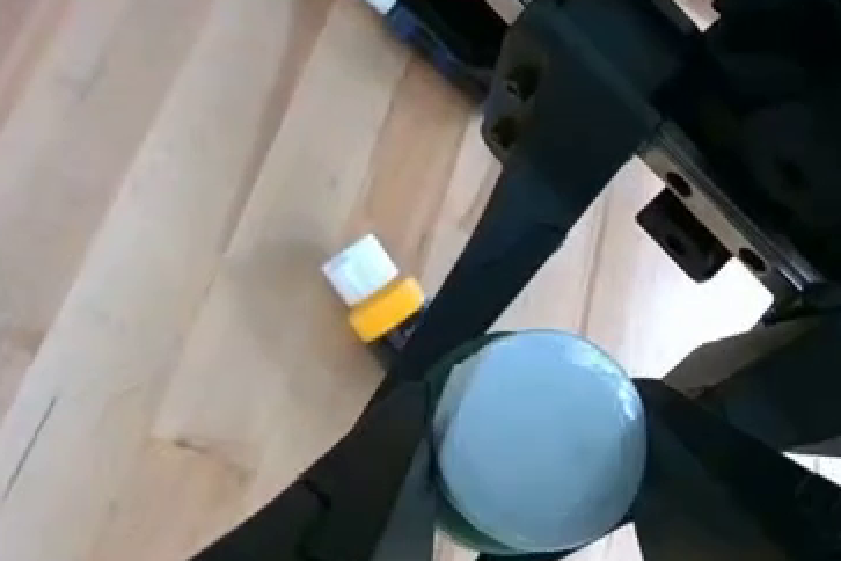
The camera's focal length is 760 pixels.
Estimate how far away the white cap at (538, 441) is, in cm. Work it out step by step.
Actual size ≈ 2.8 cm
Endpoints: (528, 329), (549, 553)
Apparent size = √((549 − 528)² + (553 − 329)²) = 225 px
Distance = focal length × actual size / apparent size = 760 × 2.8 / 225 = 9.5 cm
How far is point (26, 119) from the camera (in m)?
0.280
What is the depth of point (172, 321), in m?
0.294
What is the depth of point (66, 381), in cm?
27.0
